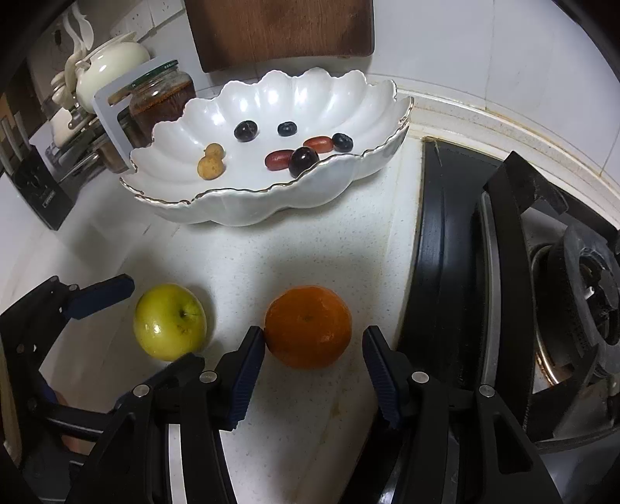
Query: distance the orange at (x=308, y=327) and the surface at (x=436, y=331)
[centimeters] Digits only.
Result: 7.8
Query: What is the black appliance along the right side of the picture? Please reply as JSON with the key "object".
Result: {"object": "gas stove"}
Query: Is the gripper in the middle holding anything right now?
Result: No firm grip; an orange sits between its open fingers
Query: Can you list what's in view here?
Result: There is a scalloped white dish with small fruits, a yellow-green apple, an orange, a jar, a cream pot, a wooden board, a gas stove and black gripper fingers.
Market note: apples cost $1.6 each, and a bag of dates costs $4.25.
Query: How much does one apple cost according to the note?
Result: $1.6
